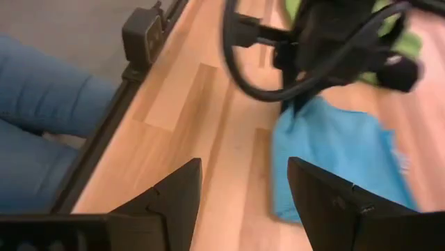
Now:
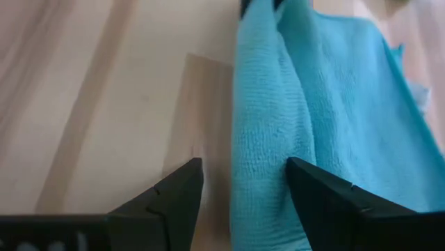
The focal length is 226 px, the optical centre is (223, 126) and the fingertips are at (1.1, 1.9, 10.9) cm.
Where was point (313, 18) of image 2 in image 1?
[327, 112]
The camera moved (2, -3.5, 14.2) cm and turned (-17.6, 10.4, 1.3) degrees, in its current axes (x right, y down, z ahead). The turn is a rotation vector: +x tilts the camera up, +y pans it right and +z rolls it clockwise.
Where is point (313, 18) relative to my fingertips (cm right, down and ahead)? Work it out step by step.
In image 1: (327, 112)
Lens distortion: small, but the shift is too small to rely on once the turn is undone
Estimated depth ≈ 13.0 cm
Right of the camera = (x - centre x) * depth / focal length = (313 - 223) * 13.0 / 226 = 5.2 cm
Down from the camera = (y - centre y) * depth / focal length = (18 - 126) * 13.0 / 226 = -6.2 cm
Offset = (right, down, depth) - fingertips = (5.2, -6.2, 13.0) - (1.1, 1.9, 10.9) = (4.1, -8.1, 2.1) cm
If I closed now, would that point be between the fingertips? no
